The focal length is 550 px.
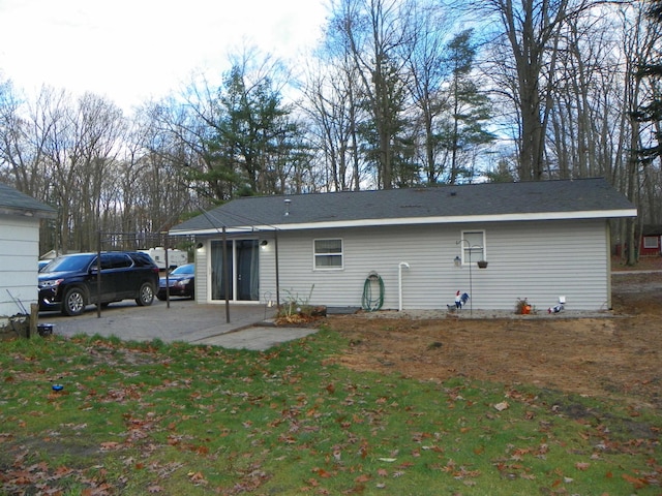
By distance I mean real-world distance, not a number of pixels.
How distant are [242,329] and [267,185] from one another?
2108 centimetres

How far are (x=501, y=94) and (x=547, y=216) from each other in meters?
11.7

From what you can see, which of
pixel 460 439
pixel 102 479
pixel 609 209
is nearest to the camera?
pixel 102 479

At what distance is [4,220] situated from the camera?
9.39 meters

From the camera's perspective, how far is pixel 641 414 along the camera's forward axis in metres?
5.24

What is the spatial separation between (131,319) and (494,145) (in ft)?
77.5

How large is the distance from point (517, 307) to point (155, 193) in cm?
3032

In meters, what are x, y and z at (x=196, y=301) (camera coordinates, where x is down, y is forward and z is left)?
(1.65, 16.98, 4.18)

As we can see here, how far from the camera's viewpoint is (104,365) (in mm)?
7348

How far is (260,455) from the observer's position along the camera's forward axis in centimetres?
429

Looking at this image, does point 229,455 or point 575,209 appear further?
point 575,209

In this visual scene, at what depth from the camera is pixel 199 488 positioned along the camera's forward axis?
369 cm

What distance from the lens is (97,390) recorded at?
6.12 metres

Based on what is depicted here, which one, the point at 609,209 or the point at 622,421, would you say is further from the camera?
the point at 609,209

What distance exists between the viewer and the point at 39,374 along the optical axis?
677 centimetres

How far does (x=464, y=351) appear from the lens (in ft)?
29.0

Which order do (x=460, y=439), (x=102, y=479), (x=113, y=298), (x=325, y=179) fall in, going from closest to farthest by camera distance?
(x=102, y=479) → (x=460, y=439) → (x=113, y=298) → (x=325, y=179)

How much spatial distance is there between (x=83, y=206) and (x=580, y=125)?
30799mm

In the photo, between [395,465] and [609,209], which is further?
[609,209]

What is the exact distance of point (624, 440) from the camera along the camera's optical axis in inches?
180

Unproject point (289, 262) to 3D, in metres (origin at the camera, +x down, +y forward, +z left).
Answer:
(0.43, 15.79, 1.20)

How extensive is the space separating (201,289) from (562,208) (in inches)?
412

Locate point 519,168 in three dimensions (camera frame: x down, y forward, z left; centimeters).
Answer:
(-378, 2623, -902)
